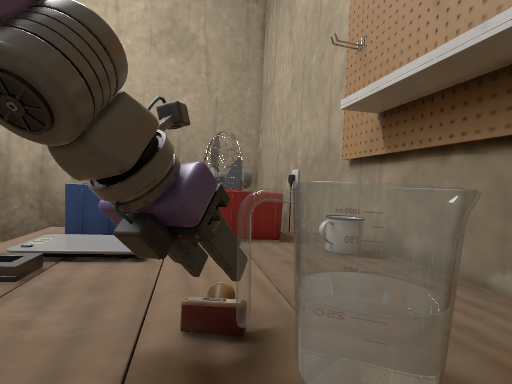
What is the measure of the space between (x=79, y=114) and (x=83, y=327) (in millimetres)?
217

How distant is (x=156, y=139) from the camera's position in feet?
0.814

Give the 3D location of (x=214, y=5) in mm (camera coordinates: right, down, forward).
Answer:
(-274, -1229, 2142)

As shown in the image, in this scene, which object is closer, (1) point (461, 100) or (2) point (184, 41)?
(1) point (461, 100)

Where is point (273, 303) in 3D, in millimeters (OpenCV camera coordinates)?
(21, 134, 392)

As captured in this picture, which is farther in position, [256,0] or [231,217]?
[256,0]

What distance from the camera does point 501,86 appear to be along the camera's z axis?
18.60 inches

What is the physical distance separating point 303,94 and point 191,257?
3.878 feet

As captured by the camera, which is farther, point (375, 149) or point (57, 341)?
point (375, 149)

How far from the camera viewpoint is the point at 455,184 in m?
0.574

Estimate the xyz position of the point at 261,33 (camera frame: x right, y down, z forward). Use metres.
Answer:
(0.037, -1.078, 2.210)

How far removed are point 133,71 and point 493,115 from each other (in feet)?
6.684

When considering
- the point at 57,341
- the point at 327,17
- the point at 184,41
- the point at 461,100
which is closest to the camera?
the point at 57,341

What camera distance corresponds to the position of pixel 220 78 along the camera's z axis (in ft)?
7.096

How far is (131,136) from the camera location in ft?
0.744

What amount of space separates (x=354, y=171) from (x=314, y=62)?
57.3cm

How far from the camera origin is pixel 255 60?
7.241 ft

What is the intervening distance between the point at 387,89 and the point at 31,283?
0.639 m

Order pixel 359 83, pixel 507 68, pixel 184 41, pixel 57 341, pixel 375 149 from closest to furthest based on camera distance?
pixel 57 341 < pixel 507 68 < pixel 375 149 < pixel 359 83 < pixel 184 41

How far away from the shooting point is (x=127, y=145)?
0.727 ft

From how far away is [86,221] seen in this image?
0.777 m

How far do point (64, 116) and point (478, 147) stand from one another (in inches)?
23.14

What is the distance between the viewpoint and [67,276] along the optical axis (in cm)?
45.8
